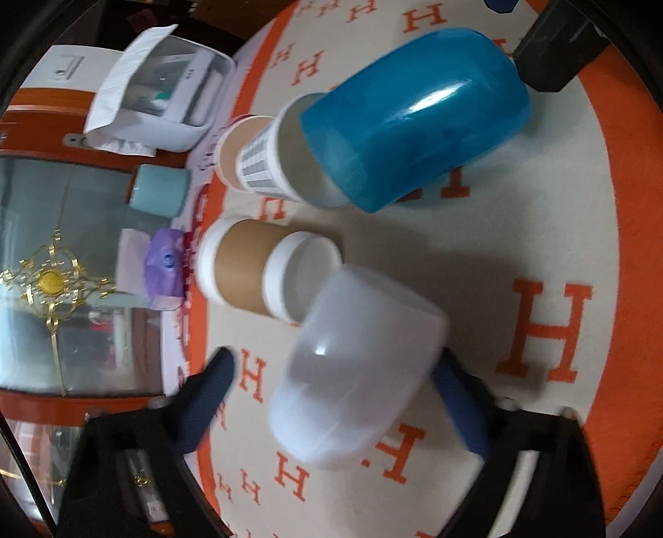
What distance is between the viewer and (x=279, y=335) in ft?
0.672

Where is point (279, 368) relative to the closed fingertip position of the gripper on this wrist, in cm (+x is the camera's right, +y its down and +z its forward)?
(-4.2, 4.0, 7.3)

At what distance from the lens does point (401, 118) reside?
0.085 metres

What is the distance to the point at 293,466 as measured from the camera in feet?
0.606

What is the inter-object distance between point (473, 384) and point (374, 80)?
5.23 inches

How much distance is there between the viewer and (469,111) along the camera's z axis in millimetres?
76

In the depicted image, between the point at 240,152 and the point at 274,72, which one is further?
the point at 274,72

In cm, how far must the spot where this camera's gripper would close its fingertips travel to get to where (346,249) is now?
6.6

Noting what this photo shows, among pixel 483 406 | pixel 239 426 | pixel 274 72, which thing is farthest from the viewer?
pixel 274 72

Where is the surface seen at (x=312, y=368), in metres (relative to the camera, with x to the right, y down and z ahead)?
(-0.007, 0.035, 0.096)

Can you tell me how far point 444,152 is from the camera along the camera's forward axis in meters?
0.093

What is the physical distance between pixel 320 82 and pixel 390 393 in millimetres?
270

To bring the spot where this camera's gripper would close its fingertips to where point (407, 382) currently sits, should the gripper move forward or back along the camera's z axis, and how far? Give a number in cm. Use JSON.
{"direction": "back", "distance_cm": 4.3}

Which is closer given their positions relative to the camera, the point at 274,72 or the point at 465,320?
the point at 465,320

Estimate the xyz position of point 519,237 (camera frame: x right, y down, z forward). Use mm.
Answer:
(90, -20, 96)

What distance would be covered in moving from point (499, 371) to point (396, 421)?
6.6 cm

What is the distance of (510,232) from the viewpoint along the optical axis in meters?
0.099

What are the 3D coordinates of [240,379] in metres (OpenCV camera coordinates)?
(-0.095, 0.105, 0.246)

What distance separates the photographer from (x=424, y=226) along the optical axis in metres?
0.130

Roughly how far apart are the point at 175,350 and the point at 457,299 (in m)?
0.521

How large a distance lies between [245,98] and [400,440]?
0.484 metres

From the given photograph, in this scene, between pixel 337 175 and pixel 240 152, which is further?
pixel 240 152

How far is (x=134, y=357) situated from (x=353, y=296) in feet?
2.337

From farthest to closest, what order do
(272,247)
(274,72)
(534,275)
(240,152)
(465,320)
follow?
(274,72), (240,152), (272,247), (465,320), (534,275)

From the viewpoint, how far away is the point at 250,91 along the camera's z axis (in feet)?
1.048

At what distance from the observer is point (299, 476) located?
17.9 centimetres

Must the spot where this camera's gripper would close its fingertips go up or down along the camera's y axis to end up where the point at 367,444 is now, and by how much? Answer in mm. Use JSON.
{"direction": "down", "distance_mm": 36}
